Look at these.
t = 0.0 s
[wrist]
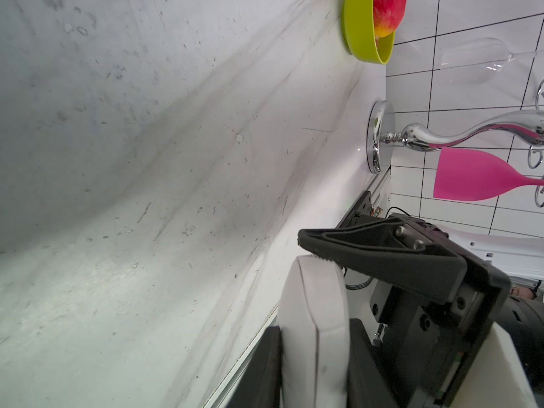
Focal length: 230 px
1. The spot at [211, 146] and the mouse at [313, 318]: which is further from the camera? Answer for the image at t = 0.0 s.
the spot at [211, 146]
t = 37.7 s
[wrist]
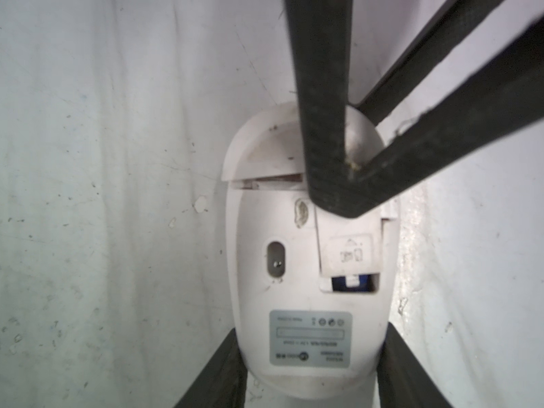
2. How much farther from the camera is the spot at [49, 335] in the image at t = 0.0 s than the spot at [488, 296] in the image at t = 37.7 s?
1.7 in
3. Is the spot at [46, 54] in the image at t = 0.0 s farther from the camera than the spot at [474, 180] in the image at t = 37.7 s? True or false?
true
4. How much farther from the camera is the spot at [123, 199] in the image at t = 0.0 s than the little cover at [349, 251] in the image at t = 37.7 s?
3.4 in
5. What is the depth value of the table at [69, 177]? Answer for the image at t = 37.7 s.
roughly 4.6 in
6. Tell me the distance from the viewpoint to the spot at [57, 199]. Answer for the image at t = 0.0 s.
roughly 4.9 in
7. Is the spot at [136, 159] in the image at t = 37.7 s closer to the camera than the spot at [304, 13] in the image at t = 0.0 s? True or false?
true
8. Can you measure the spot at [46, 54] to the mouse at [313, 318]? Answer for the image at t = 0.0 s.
roughly 6.0 in
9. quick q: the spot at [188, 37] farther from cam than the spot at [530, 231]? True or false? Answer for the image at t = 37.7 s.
true
